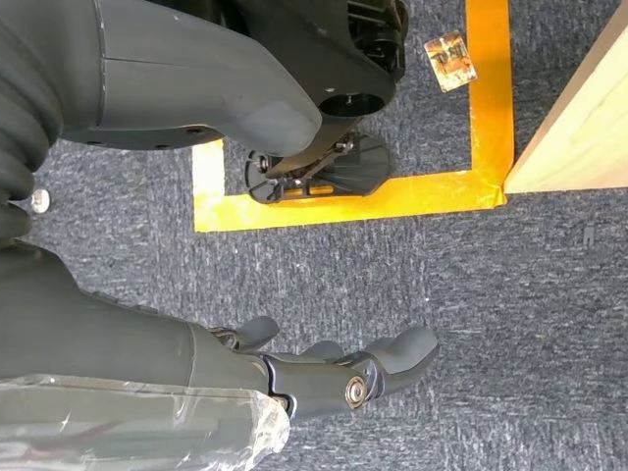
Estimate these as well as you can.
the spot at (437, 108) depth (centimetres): 70.5
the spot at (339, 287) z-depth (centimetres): 72.6
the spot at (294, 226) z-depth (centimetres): 75.6
